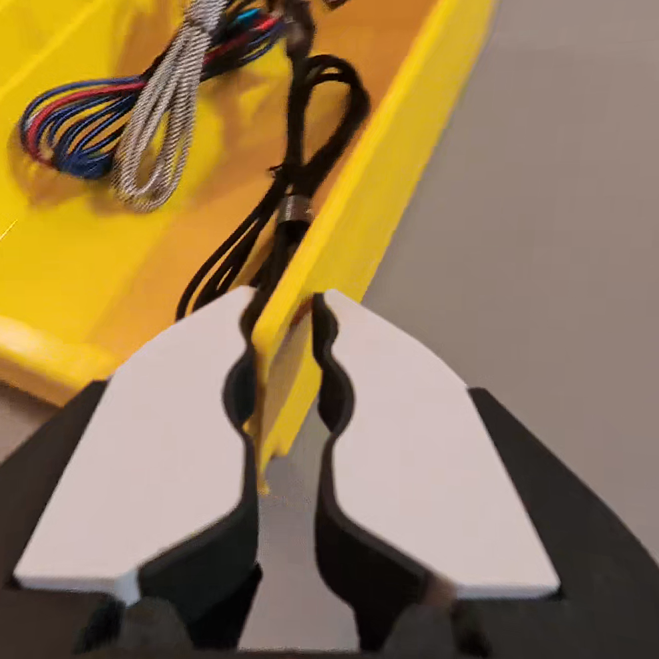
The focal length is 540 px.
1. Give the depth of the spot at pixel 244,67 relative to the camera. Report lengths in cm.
30.7 cm.
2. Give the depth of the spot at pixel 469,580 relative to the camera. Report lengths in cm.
6.7 cm.
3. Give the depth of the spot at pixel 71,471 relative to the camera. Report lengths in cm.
7.5 cm.
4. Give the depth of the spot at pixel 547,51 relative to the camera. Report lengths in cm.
30.9 cm.
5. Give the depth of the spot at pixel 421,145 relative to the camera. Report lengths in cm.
22.4 cm.
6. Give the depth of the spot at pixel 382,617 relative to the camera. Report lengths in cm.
7.5 cm.
